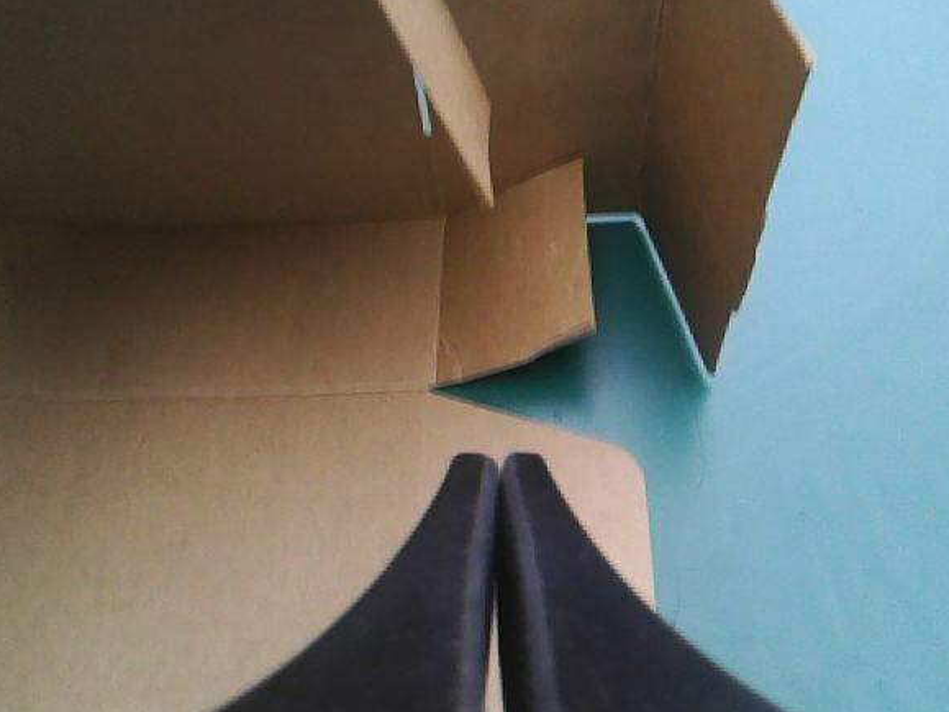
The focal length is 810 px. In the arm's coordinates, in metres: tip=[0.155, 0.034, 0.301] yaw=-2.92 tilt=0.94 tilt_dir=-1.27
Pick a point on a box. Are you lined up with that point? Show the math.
Box: pixel (245, 238)
Where the gripper would land if lowered vertically: (544, 705)
Error right in the image ≈ -0.155 m
Error up in the image ≈ 0.221 m
Image right, in the arm's axes = (cos(yaw), sin(yaw)) = (cos(-2.92), sin(-2.92)) = (-0.976, -0.220)
Image up, in the arm's axes = (-sin(yaw), cos(yaw)) = (0.220, -0.976)
Move = error right · image right + error up · image up = -0.155 · (-0.976, -0.220) + 0.221 · (0.220, -0.976) = (0.200, -0.182) m
New position = tip + move = (0.155, 0.034) + (0.200, -0.182) = (0.355, -0.148) m
Length of the move = √(0.200² + (-0.182)²) = 0.270 m
Lined up (within 0.02 m)? 0.270 ≥ 0.02, so no
